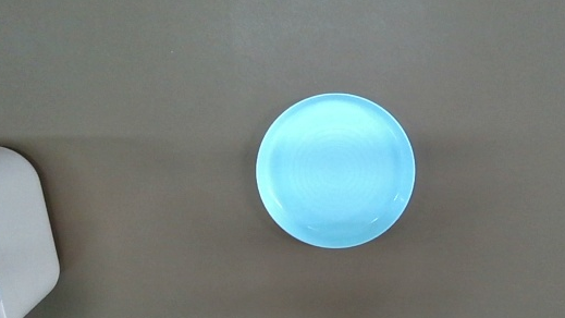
**For a two-finger grasp, how wide is the light blue plate seen at (335,158)?
(a) 18 centimetres (b) 35 centimetres (c) 10 centimetres**
a

